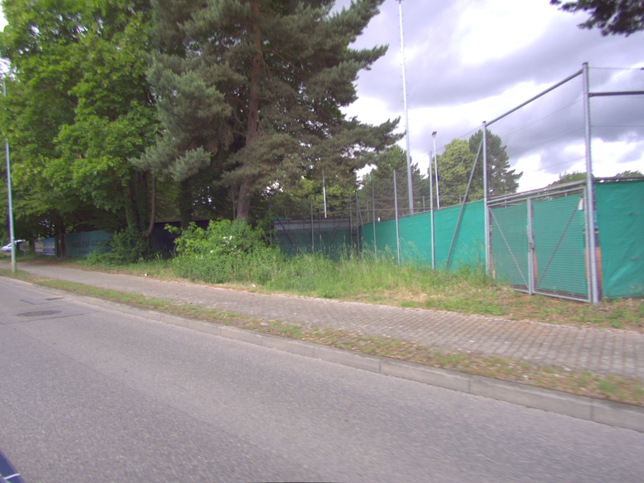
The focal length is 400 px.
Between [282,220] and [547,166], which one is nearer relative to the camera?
[547,166]

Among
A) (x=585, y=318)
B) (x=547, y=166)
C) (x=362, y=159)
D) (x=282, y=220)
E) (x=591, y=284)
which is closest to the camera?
(x=585, y=318)

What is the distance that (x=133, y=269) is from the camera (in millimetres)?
18233

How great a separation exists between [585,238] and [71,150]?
17.8 metres

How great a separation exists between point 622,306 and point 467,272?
4.55 metres

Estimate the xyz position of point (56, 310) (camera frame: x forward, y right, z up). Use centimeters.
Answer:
(926, -637, -160)

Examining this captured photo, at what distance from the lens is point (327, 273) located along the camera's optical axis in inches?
452

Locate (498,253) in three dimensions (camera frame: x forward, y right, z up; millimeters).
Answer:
(9737, 4135, -277)

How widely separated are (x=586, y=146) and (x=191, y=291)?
9.37 m

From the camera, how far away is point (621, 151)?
23.7 feet

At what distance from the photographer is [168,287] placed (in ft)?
38.2

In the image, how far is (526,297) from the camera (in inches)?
325

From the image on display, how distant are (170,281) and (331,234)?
38.1ft

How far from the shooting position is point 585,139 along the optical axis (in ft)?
23.1

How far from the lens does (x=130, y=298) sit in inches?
380

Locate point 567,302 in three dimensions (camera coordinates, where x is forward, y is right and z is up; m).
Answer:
(7.21, 4.23, -1.03)

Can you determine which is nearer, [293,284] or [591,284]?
[591,284]

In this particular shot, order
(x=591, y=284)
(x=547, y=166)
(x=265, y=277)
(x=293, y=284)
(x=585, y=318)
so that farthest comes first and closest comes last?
(x=265, y=277), (x=293, y=284), (x=547, y=166), (x=591, y=284), (x=585, y=318)

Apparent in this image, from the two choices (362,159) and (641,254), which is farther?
(362,159)

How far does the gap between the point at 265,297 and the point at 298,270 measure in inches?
103

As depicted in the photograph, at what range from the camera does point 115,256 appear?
66.1 ft

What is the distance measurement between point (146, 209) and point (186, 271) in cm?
921

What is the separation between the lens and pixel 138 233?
21.2 metres
